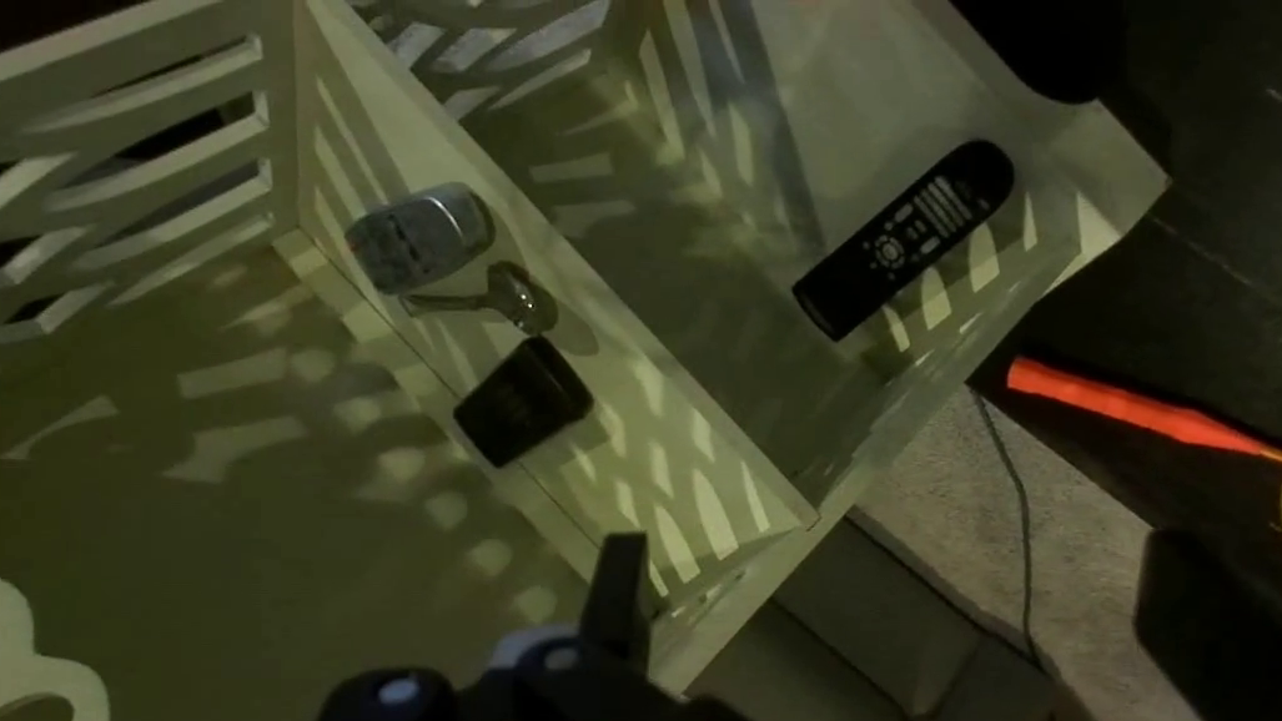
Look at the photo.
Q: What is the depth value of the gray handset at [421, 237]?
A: approx. 47.6 cm
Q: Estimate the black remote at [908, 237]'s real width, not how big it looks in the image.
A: approx. 5.3 cm
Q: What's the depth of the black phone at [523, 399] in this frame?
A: approx. 52.8 cm
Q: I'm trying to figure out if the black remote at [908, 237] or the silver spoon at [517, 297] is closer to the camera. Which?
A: the silver spoon
